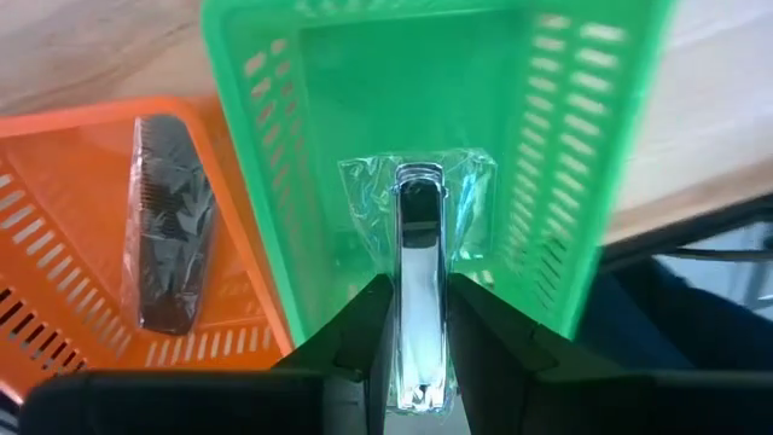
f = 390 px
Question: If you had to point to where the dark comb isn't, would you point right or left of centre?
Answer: right

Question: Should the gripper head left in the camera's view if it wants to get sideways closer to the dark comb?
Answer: yes

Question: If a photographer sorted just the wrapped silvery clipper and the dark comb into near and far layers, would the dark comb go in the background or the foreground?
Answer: the background

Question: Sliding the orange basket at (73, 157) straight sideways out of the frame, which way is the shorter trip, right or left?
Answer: left

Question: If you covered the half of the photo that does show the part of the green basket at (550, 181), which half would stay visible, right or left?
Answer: left

